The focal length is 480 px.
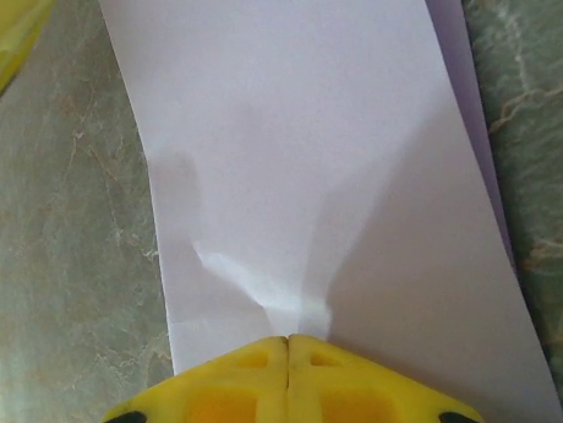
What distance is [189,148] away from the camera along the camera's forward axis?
0.123 metres

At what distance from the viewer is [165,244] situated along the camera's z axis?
0.453 ft

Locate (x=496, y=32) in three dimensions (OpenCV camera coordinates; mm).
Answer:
(28, -24, 61)

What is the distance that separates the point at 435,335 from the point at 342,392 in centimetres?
1.7

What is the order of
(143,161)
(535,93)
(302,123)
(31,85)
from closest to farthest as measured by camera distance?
1. (535,93)
2. (302,123)
3. (143,161)
4. (31,85)

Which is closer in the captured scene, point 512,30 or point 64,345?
point 512,30

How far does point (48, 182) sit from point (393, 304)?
20.5 cm

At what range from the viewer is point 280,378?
75mm

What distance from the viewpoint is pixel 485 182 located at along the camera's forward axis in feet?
0.213

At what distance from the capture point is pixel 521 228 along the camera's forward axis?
0.204ft

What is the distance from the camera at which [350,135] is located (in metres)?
0.082

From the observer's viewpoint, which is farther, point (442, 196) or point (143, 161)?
point (143, 161)

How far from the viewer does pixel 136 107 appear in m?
0.145

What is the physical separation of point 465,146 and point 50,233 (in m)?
0.224

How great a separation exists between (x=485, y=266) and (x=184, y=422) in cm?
4.7

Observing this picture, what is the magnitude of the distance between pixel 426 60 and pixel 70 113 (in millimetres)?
169

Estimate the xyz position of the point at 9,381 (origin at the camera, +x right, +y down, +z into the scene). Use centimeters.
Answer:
(-20.7, 12.9, 37.4)

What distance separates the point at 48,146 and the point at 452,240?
0.693ft

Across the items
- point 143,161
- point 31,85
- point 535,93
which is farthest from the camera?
point 31,85

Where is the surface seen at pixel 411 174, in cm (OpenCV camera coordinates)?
(2.0, -0.6, 7.3)

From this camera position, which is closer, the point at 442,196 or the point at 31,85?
the point at 442,196

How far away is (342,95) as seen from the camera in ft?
0.268

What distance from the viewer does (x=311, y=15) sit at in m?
0.085
